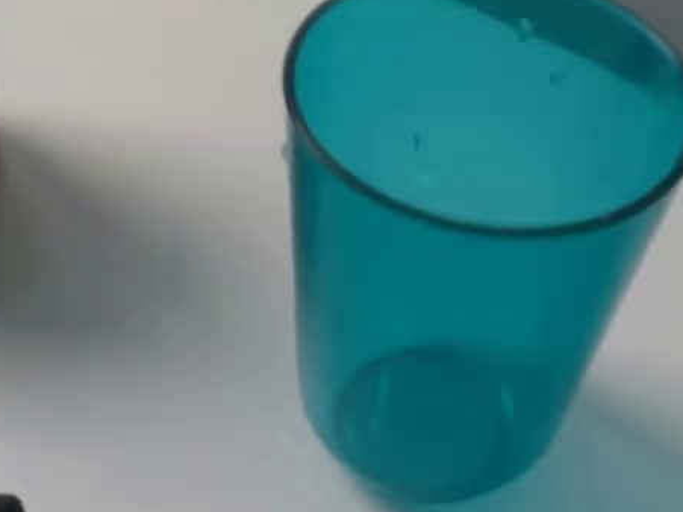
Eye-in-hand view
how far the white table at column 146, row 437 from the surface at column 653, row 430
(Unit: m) The surface at column 653, row 430 lies at a distance from the white table at column 146, row 437 of about 0.146 meters.
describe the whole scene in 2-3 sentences A translucent cup stands on a plain light surface, with its open rim facing up toward the camera. A few droplet-like spots show on its wall, and there are soft shadows on the surface. A blurry shadowed patch is at the left edge and a small dark thing pokes in at the bottom-left corner.
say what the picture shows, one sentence A see-through teal cup on a pale, whitish surface, viewed from above at an angle.
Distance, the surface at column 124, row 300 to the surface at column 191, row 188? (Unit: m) A string stretched from the surface at column 124, row 300 to the surface at column 191, row 188 would measure 0.052 meters.
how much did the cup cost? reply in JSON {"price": null, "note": "can't tell the cup's price from a photo"}
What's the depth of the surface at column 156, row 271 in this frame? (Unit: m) From the lens, the surface at column 156, row 271 is about 0.301 meters away.
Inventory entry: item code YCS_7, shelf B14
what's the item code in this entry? The item code is YCS_7.
